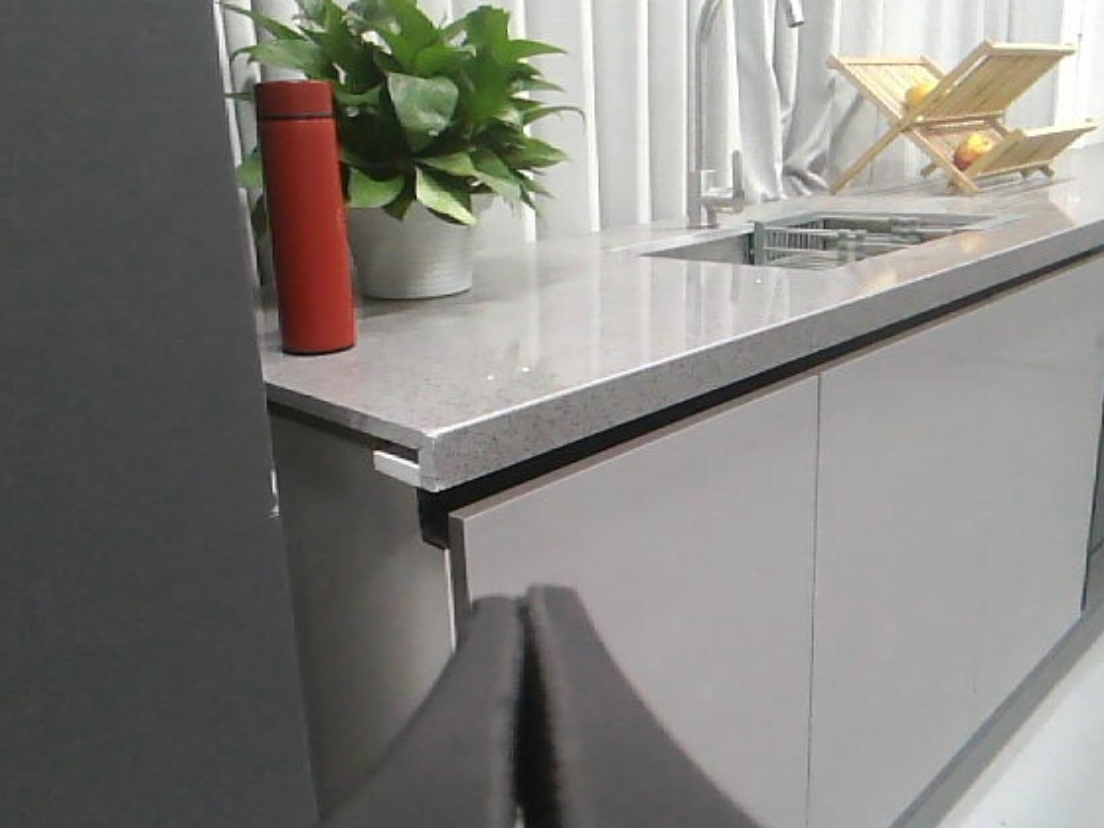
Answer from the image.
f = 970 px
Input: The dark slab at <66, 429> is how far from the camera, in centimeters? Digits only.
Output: 44.5
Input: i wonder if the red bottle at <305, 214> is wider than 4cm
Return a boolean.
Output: true
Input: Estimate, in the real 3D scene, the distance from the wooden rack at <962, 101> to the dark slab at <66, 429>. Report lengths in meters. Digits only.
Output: 2.207
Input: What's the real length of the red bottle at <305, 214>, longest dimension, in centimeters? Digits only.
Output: 24.1
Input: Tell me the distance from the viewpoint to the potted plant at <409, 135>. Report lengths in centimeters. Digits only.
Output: 101.4
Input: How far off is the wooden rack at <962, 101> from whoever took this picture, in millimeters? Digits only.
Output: 2178
